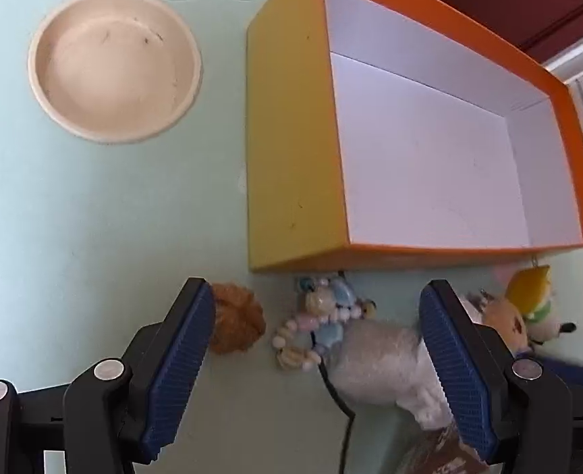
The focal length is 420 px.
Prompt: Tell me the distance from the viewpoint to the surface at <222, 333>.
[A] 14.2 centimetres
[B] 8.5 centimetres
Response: A

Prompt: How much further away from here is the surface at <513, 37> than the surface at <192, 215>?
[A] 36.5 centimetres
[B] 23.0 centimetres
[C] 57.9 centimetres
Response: C

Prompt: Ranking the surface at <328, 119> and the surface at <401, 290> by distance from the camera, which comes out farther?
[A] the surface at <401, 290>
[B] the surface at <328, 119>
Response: A

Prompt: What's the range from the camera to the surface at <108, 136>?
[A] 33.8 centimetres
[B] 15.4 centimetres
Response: B

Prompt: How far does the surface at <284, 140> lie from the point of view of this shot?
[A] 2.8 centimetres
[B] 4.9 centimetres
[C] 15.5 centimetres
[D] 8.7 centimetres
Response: C

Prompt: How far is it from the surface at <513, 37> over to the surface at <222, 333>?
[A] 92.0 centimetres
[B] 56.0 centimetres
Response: A

